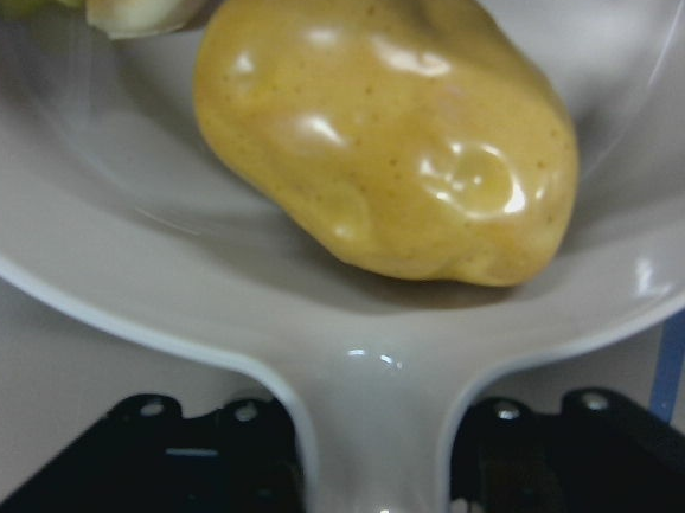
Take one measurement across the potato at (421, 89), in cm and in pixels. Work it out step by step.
Physical size ≈ 6.9 cm
Endpoints: (305, 229), (487, 12)
Size in pixels = sqrt((487 - 305)^2 + (229 - 12)^2) = 283 px
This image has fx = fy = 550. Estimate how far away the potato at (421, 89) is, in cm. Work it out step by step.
Distance from the camera = focal length * physical size / size in pixels = 550 * 6.9 / 283 = 13.4 cm
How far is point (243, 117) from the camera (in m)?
0.131
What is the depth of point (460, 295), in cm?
14.3
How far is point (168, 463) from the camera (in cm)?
9.6
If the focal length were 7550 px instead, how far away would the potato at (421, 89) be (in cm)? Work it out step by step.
Distance from the camera = focal length * physical size / size in pixels = 7550 * 6.9 / 283 = 184.1 cm
